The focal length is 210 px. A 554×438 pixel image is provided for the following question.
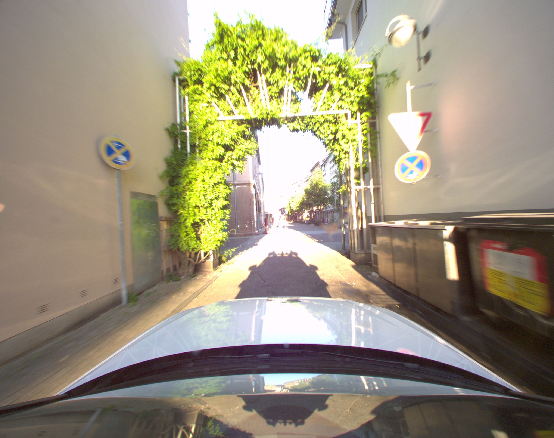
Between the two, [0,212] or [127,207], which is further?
[127,207]

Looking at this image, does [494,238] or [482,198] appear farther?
[482,198]

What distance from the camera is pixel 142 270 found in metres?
4.59

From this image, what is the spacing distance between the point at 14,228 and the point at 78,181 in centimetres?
103

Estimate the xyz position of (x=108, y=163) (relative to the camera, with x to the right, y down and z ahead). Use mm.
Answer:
(-3142, -966, 3769)

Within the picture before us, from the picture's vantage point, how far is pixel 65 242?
9.75 ft

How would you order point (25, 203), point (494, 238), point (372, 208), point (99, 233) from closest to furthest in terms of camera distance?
point (494, 238) → point (25, 203) → point (99, 233) → point (372, 208)

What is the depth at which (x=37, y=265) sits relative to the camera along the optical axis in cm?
261

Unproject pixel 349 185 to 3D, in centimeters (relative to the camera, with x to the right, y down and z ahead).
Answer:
(219, -100, 656)

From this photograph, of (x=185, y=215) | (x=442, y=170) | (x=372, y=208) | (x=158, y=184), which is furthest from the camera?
(x=372, y=208)

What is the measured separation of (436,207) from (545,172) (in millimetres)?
1725

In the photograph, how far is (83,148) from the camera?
3.31 meters

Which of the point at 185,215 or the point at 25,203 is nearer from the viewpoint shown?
the point at 25,203

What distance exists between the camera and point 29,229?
2550mm

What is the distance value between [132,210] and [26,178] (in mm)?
1823

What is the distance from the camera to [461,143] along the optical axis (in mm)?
3476

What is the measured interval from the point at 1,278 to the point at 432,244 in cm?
540

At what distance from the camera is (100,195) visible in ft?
11.9

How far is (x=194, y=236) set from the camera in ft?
19.2

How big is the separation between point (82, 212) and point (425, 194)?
20.8 ft

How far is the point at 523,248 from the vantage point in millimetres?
2007

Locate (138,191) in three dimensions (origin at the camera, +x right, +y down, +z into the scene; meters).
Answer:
(-3.14, -0.56, 4.57)

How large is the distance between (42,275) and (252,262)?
4.85 metres
